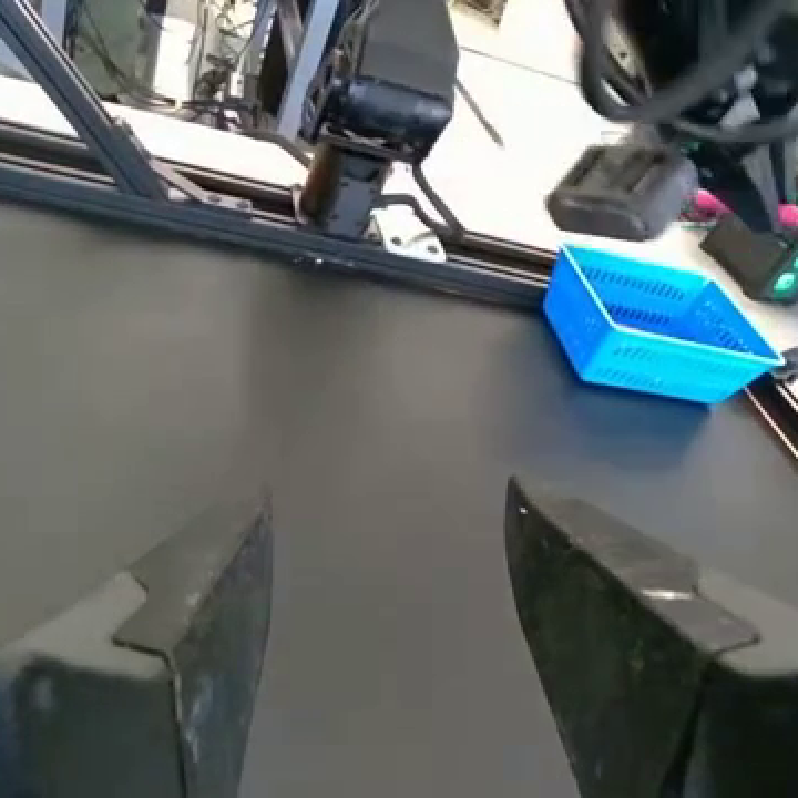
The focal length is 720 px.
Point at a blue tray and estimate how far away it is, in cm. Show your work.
Position in the image: (703, 355)
Opposite edges: (546, 305), (782, 358)
Size in the image = √((782 - 546)² + (358 - 305)²) = 242 px
Real size ≈ 17.4 cm
Depth = focal length × real size / size in the image = 720 × 17.4 / 242 = 51.8 cm
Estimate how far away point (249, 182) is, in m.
0.553
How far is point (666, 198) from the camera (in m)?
0.271
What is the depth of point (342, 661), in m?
0.298
